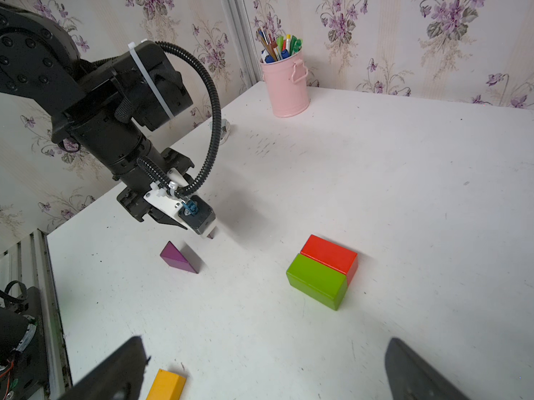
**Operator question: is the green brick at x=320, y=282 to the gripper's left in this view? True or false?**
False

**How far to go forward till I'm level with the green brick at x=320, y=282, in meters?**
Approximately 0.141m.

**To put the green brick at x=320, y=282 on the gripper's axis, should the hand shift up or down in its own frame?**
Down.

